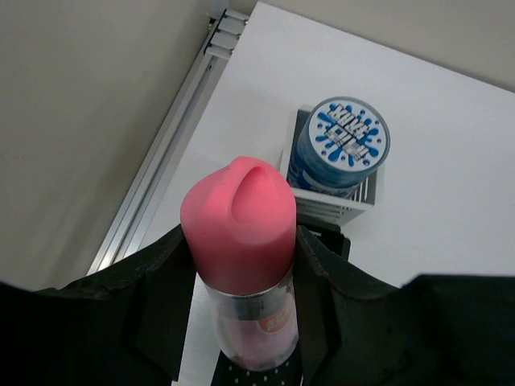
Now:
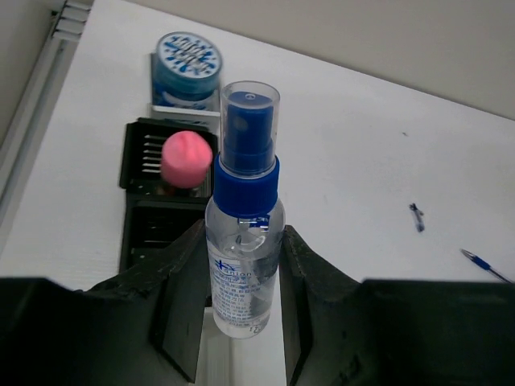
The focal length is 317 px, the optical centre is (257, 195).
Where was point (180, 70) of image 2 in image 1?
[330, 157]
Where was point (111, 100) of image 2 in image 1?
[245, 136]
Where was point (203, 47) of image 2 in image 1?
[366, 122]
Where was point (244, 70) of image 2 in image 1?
[407, 108]
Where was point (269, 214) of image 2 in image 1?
moved
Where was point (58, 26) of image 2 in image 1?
[212, 41]
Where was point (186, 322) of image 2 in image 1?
on the gripper
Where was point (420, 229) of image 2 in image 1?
out of view
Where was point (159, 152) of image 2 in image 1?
hidden
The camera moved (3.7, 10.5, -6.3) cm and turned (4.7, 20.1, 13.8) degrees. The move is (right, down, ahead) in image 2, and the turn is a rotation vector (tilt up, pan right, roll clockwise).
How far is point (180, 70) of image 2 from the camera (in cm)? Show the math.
Same point in image 1: (330, 157)
Lens distortion: small
With the camera's turn undone = (330, 157) rotated by (-4.7, -20.1, -13.8) degrees = (210, 181)
Parallax in y = 181 - 70 = 111 px
Pixels from centre = 181 - 195 = -14 px
Depth = (focal length * move down - pixels from centre * move ahead) / parallax = (317 * 10.5 - (-14) * (-6.3)) / 111 = (3328.5 - 88.2) / 111 = 3240.3 / 111 = 29.2 cm
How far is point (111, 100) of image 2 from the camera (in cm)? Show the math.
Same point in image 1: (245, 136)
Lens distortion: small
With the camera's turn undone = (245, 136) rotated by (-4.7, -20.1, -13.8) degrees = (117, 178)
Parallax in y = 178 - 100 = 78 px
Pixels from centre = 178 - 195 = -17 px
Depth = (focal length * move down - pixels from centre * move ahead) / parallax = (317 * 10.5 - (-17) * (-6.3)) / 78 = (3328.5 - 107.1) / 78 = 3221.4 / 78 = 41.3 cm
